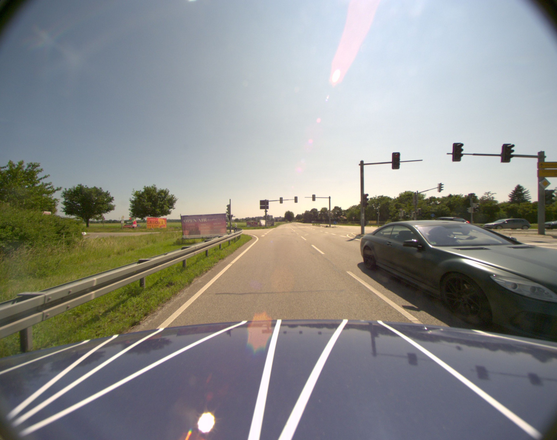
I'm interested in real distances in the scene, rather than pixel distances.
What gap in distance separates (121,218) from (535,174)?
5451 centimetres

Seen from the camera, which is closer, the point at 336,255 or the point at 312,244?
the point at 336,255

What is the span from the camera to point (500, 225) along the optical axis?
25.4 metres

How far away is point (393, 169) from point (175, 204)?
52567 millimetres

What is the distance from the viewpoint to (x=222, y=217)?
14708 mm

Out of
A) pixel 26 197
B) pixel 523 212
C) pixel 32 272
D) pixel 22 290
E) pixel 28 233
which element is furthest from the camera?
pixel 523 212

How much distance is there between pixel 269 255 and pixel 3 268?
8521 mm

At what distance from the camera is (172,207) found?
52.4 m

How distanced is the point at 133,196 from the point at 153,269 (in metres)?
54.8

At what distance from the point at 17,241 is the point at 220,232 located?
9.28 metres

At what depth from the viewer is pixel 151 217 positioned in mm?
42487

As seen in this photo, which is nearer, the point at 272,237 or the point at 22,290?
the point at 22,290

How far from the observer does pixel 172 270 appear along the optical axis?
4918mm

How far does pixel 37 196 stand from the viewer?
14194 millimetres

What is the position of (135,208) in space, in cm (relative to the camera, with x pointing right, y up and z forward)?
(-3463, 320, 4697)

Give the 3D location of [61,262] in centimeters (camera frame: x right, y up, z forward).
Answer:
(-860, -160, 770)

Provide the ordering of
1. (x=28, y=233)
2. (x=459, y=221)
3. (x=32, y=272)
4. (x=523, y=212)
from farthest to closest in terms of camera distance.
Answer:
(x=523, y=212) → (x=459, y=221) → (x=28, y=233) → (x=32, y=272)

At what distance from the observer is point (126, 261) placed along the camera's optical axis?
908cm

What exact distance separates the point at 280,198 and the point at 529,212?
80.6 metres

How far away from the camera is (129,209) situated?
157 feet

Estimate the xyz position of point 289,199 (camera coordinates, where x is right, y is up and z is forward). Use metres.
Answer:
(2.26, 5.01, 43.03)

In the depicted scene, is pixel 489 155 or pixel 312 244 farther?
pixel 489 155

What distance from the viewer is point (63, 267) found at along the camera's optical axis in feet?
24.8
